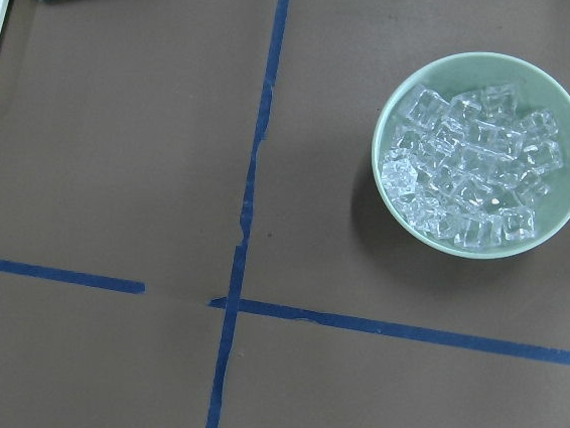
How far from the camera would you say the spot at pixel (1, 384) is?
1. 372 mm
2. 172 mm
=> 1
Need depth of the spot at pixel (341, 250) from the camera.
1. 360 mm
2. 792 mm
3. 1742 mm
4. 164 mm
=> 1
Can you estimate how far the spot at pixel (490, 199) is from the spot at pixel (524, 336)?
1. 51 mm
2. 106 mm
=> 2
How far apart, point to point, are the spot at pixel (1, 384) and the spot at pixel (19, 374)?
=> 18 mm
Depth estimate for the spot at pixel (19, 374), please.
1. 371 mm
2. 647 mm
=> 1
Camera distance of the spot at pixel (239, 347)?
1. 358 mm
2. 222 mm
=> 1
